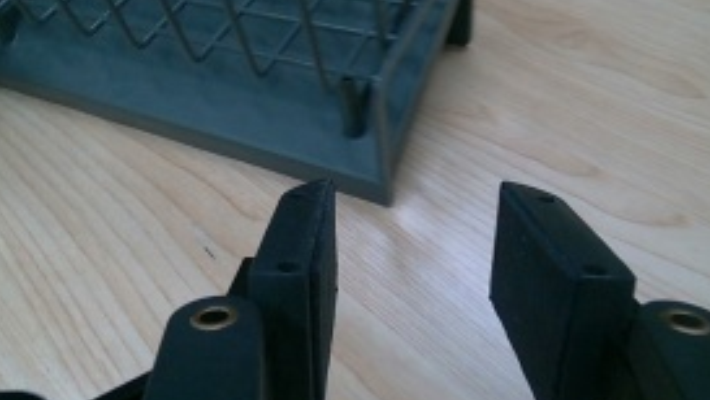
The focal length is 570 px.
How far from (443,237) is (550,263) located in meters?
0.123

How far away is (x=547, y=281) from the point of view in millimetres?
79

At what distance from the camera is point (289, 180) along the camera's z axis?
226 mm

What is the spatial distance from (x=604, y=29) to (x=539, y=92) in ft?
0.160

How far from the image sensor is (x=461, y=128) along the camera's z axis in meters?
0.229

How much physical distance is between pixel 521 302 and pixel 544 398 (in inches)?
0.59

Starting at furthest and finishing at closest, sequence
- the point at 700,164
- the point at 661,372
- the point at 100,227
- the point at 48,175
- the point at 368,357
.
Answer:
1. the point at 48,175
2. the point at 100,227
3. the point at 700,164
4. the point at 368,357
5. the point at 661,372

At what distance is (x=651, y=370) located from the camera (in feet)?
0.209

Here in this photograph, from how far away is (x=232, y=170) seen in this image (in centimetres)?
23.4

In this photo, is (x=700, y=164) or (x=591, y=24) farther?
(x=591, y=24)

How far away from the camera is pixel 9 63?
0.888 feet

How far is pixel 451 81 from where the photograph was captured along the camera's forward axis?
0.800ft

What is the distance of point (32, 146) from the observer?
258mm

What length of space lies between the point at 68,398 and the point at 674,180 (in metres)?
0.223

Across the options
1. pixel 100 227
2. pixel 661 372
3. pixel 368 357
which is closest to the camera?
pixel 661 372

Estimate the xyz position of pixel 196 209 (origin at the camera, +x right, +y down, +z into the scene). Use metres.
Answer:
(-0.062, 0.004, 0.225)

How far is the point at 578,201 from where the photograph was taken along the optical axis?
20.2 cm

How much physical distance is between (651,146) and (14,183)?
0.262m

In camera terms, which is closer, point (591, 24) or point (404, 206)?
point (404, 206)

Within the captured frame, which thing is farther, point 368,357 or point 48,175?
point 48,175

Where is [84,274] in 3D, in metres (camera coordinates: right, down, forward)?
(-0.102, 0.028, 0.215)

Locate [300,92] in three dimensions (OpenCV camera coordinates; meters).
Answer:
(-0.021, -0.042, 0.222)

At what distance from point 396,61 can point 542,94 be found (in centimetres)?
8.1
